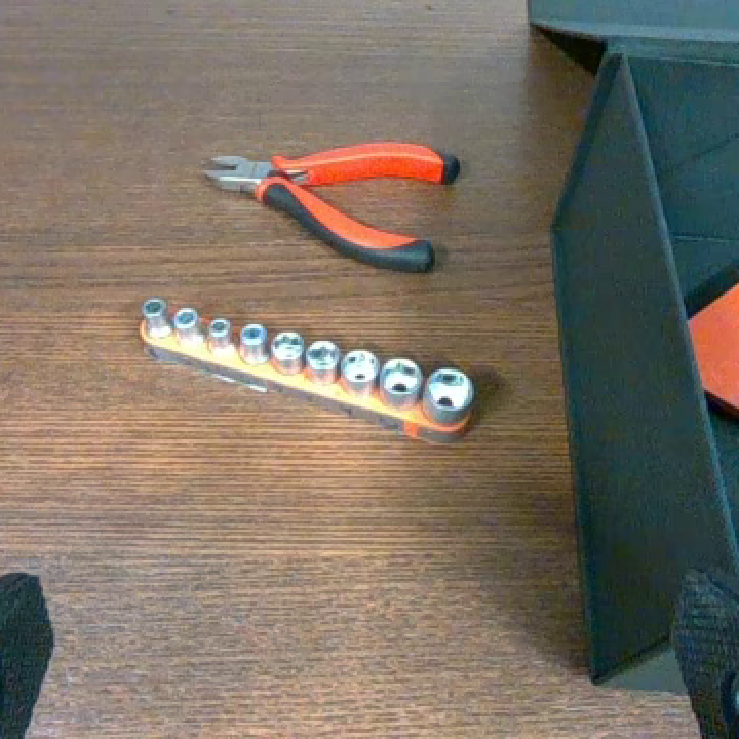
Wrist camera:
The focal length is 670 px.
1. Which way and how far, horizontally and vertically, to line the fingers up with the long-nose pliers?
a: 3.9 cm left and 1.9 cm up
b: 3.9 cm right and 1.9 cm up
a
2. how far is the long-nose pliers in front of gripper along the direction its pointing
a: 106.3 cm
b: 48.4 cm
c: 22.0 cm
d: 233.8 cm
c
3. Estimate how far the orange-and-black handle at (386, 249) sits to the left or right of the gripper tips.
0.8 cm right
